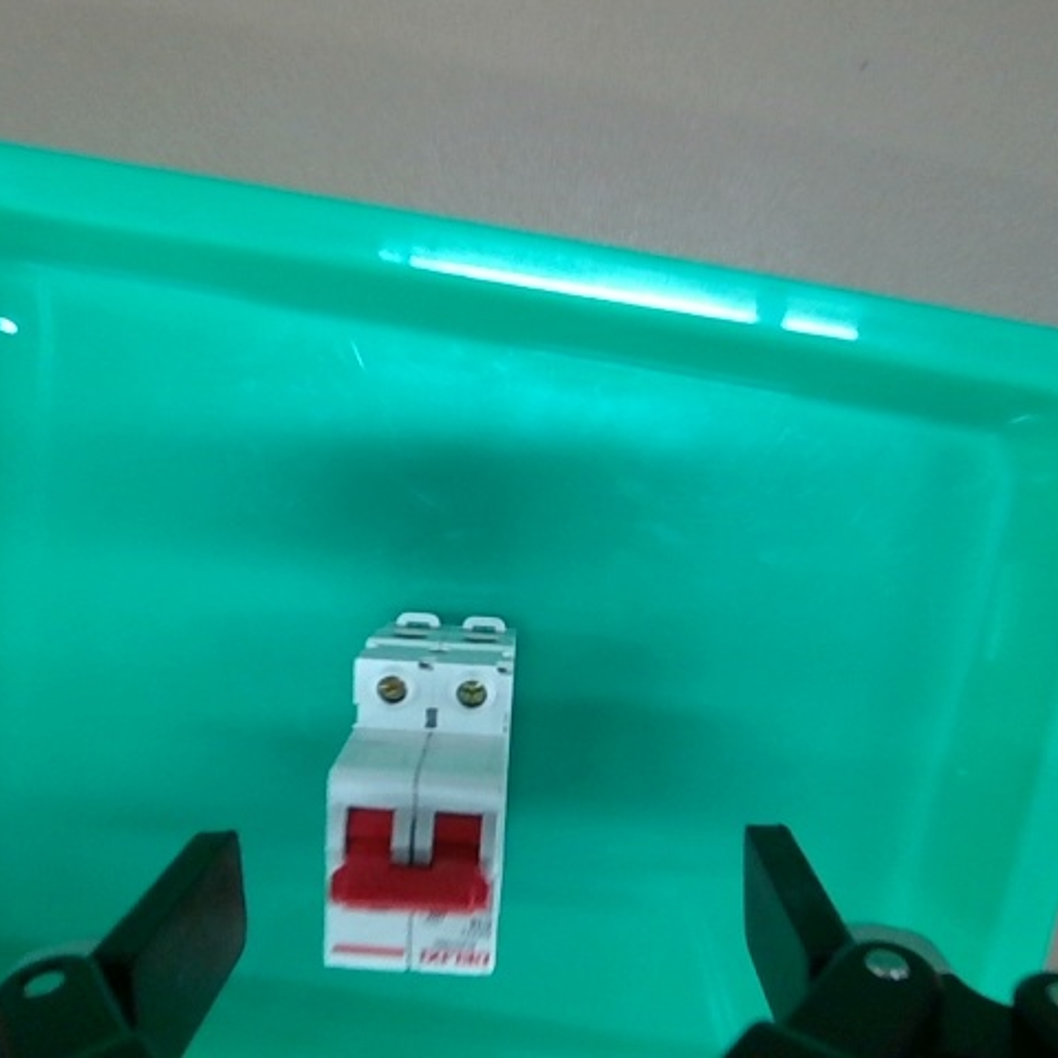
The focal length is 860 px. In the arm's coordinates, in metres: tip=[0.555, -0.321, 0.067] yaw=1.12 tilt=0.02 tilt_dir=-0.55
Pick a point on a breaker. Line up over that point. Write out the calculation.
Breaker: pixel (415, 843)
Spot straight below the gripper: (496, 818)
Gap right in the image ≈ -0.017 m
Gap up in the image ≈ -0.005 m
Image right, in the arm's axes = (cos(yaw), sin(yaw)) = (cos(1.12), sin(1.12)) = (0.436, 0.900)
Image up, in the arm's axes = (-sin(yaw), cos(yaw)) = (-0.900, 0.436)
Move = gap right × image right + gap up × image up = -0.017 × (0.436, 0.900) + (-0.005) × (-0.900, 0.436) = (-0.003, -0.017) m
Goal = tip + move = (0.555, -0.321) + (-0.003, -0.017) = (0.552, -0.338) m
Length of the move = √((-0.003)² + (-0.017)²) = 0.017 m
Lined up before the move (within 0.02 m)? 0.017 < 0.02, so yes
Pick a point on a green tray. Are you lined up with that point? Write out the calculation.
Green tray: pixel (816, 545)
Spot straight below the gripper: (496, 818)
Gap right in the image ≈ 0.084 m
Gap up in the image ≈ 0.045 m
Image right, in the arm's axes = (cos(yaw), sin(yaw)) = (cos(1.12), sin(1.12)) = (0.436, 0.900)
Image up, in the arm's axes = (-sin(yaw), cos(yaw)) = (-0.900, 0.436)
Move = gap right × image right + gap up × image up = 0.084 × (0.436, 0.900) + 0.045 × (-0.900, 0.436) = (-0.004, 0.095) m
Goal = tip + move = (0.555, -0.321) + (-0.004, 0.095) = (0.551, -0.226) m
Length of the move = √((-0.004)² + 0.095²) = 0.095 m
Lined up (within 0.02 m)? 0.095 ≥ 0.02, so no
